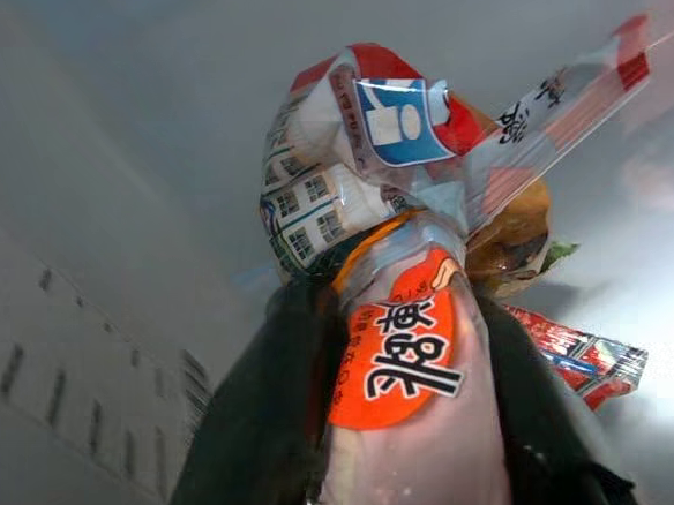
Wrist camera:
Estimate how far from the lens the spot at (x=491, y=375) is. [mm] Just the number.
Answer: 63
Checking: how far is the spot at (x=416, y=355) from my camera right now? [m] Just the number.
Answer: 0.06
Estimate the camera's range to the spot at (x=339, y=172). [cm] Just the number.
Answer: 9
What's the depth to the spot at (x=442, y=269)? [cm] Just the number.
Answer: 7
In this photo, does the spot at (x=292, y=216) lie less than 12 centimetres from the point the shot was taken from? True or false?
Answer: True.
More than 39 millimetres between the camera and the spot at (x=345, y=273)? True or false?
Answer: True.
